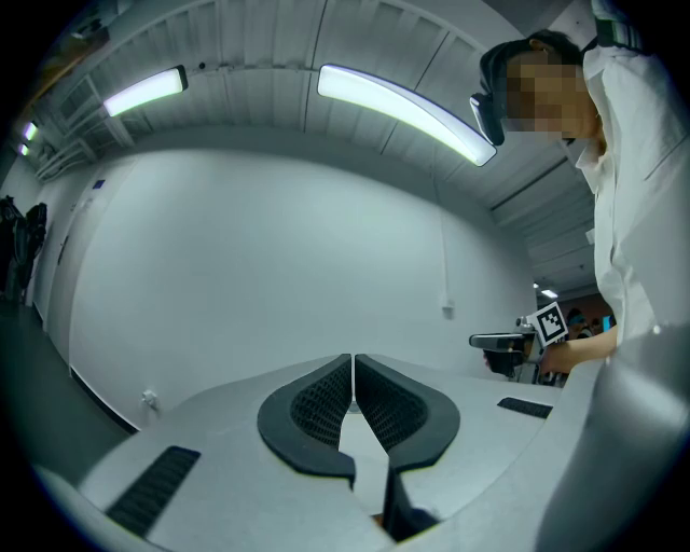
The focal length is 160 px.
### depth of the surface at (415, 274)
I need it in cm. Leave out the unit.
103.6

### depth of the surface at (401, 220)
I need it in cm. Leave out the unit.
112.8

### depth of the surface at (461, 294)
I need it in cm. Leave out the unit.
111.3

### depth of the surface at (395, 414)
I need it in cm. Leave out the unit.
6.6

### depth of the surface at (333, 166)
I need it in cm. Leave out the unit.
110.7

### depth of the surface at (370, 248)
I need it in cm. Leave out the unit.
99.3

